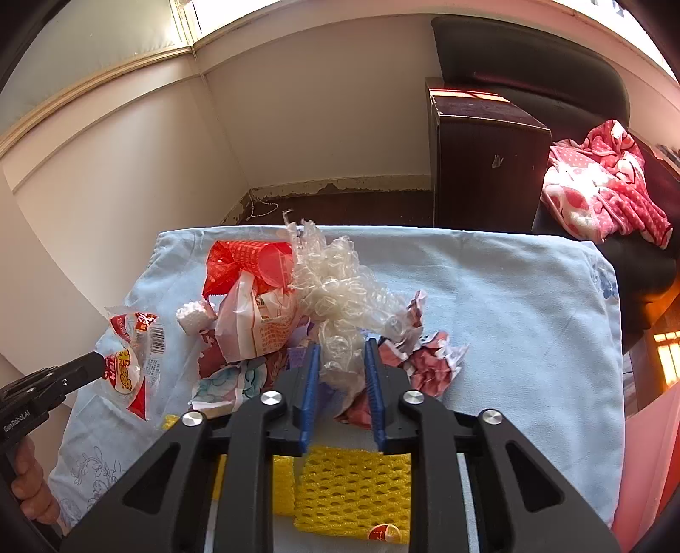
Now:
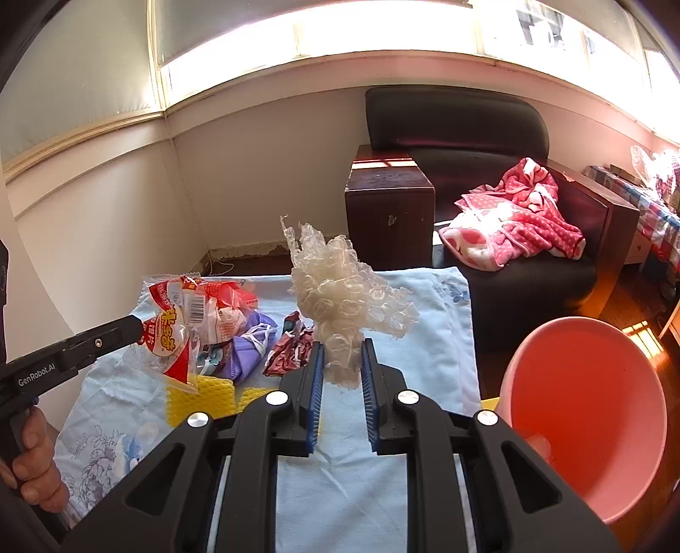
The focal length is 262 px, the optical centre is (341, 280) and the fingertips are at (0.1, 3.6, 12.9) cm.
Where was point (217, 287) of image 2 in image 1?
[257, 253]
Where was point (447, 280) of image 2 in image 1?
[596, 263]
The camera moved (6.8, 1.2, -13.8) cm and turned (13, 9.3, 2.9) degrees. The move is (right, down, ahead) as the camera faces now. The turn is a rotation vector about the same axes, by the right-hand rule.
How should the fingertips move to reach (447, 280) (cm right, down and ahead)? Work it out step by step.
Match in image 1: (596, 263)
Lens distortion: too large to triangulate
Depth by eye ≈ 32.7 cm
Right of the camera ≈ 14.0 cm
Down from the camera ≈ 0.0 cm
Offset = (right, down, depth) − fingertips = (14.0, 0.0, 32.7) − (0.1, 3.6, 12.9) = (13.9, -3.6, 19.8) cm
Would closing now pinch that exact spot? no
